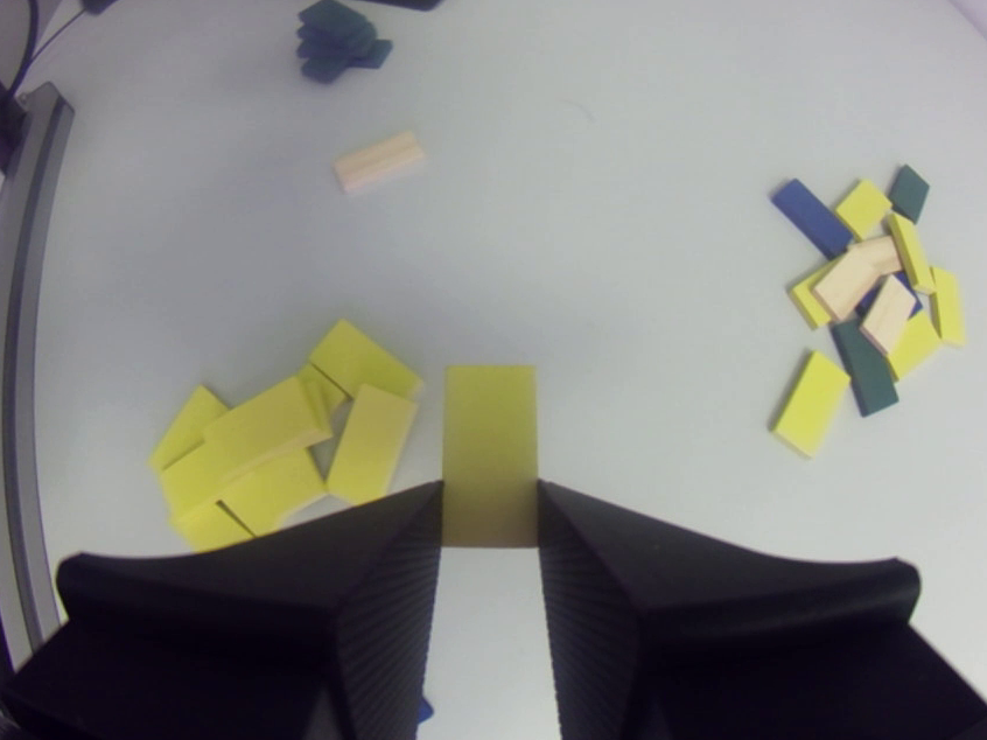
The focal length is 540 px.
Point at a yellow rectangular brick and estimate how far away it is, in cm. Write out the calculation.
Location: (379, 420)
Opposite edges: (340, 437), (399, 458)
Size in pixels = √((399 − 340)² + (458 − 437)²) = 63 px
Actual size ≈ 2.2 cm
Depth = focal length × actual size ÷ size in pixels = 540 × 2.2 ÷ 63 = 18.9 cm
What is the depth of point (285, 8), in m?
0.291
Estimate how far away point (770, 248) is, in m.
0.216
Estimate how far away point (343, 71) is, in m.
0.259
